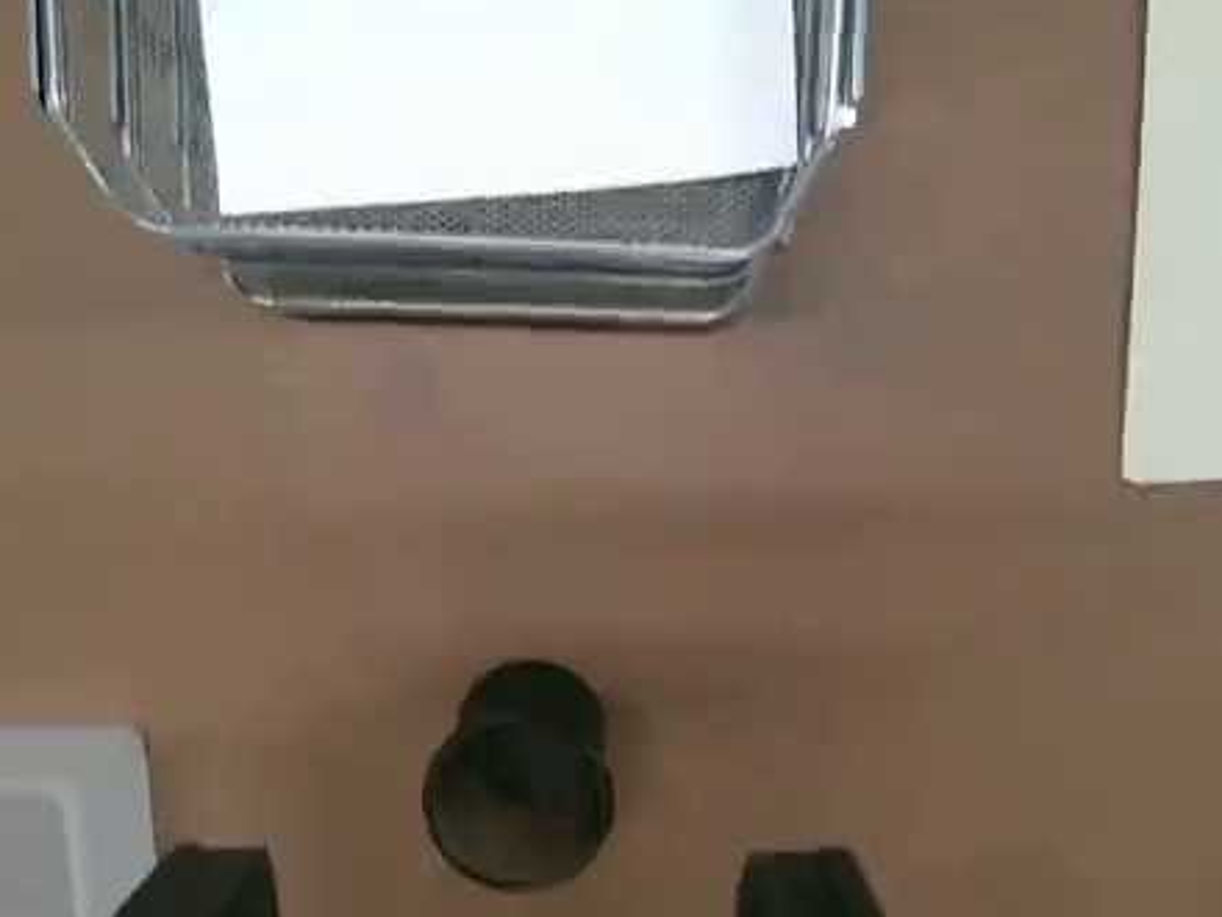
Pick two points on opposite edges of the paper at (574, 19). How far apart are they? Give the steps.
True span ≈ 20.9 cm
Opposite edges: (204, 35), (793, 11)
Span in pixels = sqrt((793 - 204)^2 + (35 - 11)^2) = 589 px
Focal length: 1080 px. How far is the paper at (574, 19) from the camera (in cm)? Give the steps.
Depth = focal length * true span / span in pixels = 1080 * 20.9 / 589 = 38.3 cm
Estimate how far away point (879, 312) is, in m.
0.553
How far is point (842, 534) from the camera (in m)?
0.574
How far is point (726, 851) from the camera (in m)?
0.606
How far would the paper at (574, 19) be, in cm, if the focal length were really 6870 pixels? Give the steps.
Depth = focal length * true span / span in pixels = 6870 * 20.9 / 589 = 243.8 cm
